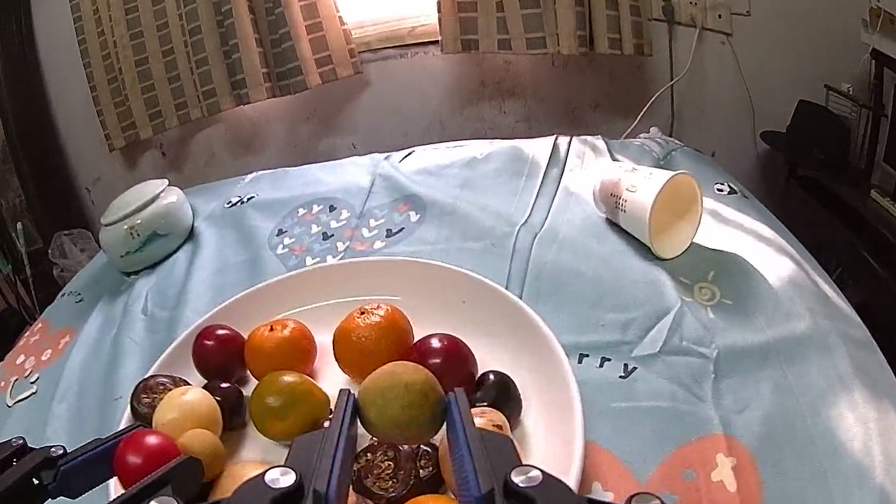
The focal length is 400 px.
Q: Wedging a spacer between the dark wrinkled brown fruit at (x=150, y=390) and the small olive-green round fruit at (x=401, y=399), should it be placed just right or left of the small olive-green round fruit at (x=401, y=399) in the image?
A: left
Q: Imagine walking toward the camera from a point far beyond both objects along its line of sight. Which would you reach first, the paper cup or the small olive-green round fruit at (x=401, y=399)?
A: the paper cup
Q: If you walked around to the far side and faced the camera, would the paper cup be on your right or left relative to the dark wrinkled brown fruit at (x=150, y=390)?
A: left
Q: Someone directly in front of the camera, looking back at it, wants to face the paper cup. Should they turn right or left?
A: left
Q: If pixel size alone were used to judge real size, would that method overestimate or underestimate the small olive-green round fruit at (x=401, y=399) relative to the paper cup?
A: overestimate
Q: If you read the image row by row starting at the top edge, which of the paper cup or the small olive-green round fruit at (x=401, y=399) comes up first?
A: the paper cup
